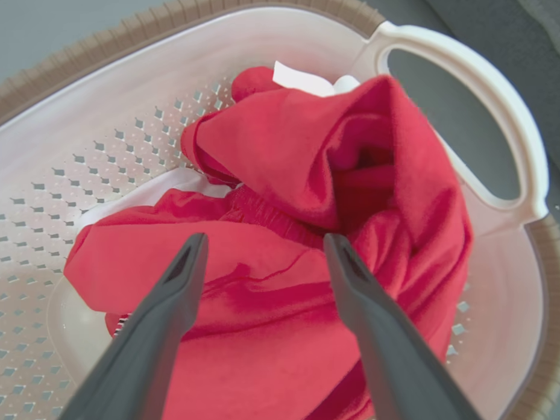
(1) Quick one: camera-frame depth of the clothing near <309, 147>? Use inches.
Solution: It's roughly 4.7 in from the lens.
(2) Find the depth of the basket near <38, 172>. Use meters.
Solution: Estimated at 0.173 m.
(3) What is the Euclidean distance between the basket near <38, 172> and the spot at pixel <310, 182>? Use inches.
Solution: Around 6.6 in.
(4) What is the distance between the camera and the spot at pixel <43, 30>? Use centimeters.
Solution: Estimated at 31.9 cm.
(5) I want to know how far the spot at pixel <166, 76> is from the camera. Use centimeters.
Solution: The depth is 17.4 cm.
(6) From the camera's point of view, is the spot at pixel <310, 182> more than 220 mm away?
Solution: No
